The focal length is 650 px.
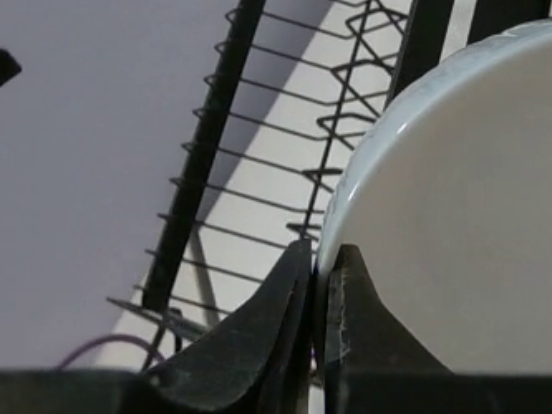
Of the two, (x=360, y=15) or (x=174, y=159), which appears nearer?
(x=360, y=15)

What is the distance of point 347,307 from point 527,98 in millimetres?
65

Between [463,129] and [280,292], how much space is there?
5.9cm

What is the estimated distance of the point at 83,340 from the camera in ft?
2.67

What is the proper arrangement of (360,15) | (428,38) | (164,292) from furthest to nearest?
1. (360,15)
2. (164,292)
3. (428,38)

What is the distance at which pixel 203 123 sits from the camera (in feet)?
1.38

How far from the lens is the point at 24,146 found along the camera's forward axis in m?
0.67

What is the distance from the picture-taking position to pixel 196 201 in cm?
41.7

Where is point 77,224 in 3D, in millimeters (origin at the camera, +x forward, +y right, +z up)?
(730, -212, -18)

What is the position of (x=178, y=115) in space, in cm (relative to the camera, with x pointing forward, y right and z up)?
(68.8, -10.0, 9.6)

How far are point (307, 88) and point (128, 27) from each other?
181 millimetres

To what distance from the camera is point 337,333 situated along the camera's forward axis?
9.2cm

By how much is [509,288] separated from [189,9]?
1.755 ft

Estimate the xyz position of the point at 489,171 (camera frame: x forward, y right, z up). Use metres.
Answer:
(0.148, 0.050, 0.008)

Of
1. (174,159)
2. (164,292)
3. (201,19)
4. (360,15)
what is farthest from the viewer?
(174,159)

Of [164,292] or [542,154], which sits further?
[164,292]

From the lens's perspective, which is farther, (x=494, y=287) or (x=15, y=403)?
(x=494, y=287)

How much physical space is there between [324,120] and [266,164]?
0.09 metres

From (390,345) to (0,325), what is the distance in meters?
0.77

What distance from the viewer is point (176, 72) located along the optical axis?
26.05 inches

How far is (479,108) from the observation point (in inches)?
5.38

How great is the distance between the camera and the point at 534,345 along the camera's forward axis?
0.16 m

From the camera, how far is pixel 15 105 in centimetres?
64.5
